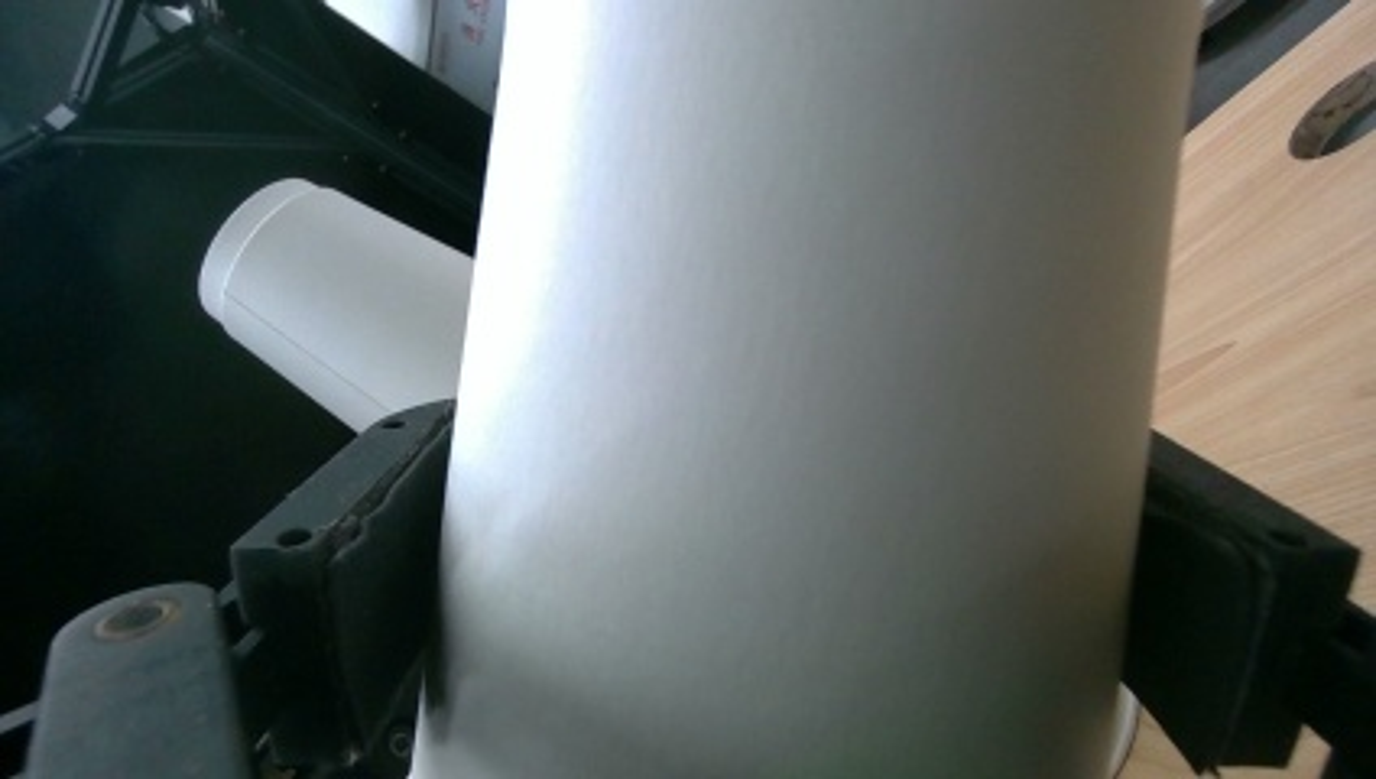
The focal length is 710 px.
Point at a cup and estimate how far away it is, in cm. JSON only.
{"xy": [812, 326], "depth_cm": 5.5}
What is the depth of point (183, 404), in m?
1.64
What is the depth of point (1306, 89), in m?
0.34
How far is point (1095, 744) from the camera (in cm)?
7.2
